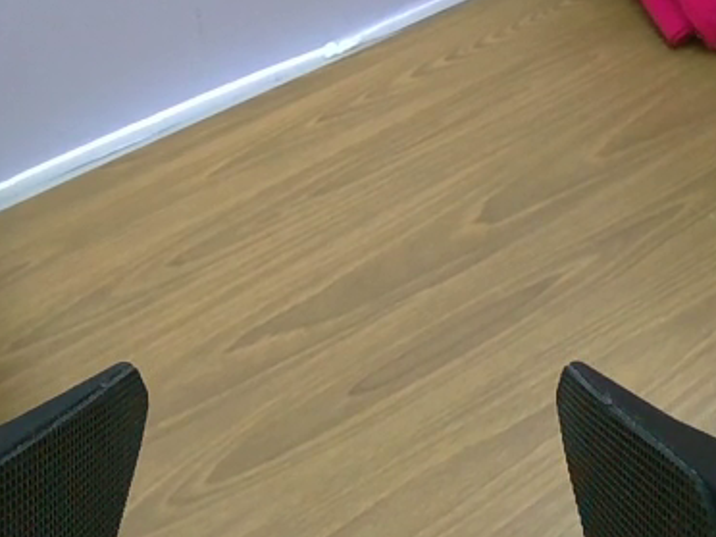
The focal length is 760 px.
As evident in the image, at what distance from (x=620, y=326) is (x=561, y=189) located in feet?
0.402

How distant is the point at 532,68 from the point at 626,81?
0.077m

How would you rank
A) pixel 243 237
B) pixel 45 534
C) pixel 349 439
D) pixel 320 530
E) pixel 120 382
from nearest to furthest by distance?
pixel 45 534
pixel 120 382
pixel 320 530
pixel 349 439
pixel 243 237

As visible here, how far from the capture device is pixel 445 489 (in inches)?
15.82

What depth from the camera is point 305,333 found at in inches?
18.99

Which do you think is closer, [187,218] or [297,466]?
[297,466]

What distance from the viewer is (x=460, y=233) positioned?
0.519 m

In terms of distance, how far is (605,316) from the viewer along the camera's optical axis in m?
0.458

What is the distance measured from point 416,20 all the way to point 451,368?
37.9 centimetres

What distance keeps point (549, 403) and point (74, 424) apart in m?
0.348

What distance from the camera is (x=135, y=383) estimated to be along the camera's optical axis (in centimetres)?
14.8

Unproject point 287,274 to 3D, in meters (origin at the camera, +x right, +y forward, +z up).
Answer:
(-0.048, 0.518, -0.004)

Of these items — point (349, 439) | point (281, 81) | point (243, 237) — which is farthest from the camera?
point (281, 81)

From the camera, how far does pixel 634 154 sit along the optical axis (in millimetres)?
544

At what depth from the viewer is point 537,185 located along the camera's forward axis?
538mm

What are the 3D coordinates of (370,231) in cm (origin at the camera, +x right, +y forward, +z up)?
(0.9, 53.2, 2.6)

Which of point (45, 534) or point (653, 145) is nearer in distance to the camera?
point (45, 534)

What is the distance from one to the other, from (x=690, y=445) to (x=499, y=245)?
415 mm

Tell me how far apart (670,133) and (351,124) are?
0.245 meters

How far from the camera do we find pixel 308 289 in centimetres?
50.6

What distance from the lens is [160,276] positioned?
53.4 centimetres

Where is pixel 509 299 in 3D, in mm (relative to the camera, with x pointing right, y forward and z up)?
(96, 477, -20)

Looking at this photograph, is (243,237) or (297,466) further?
(243,237)
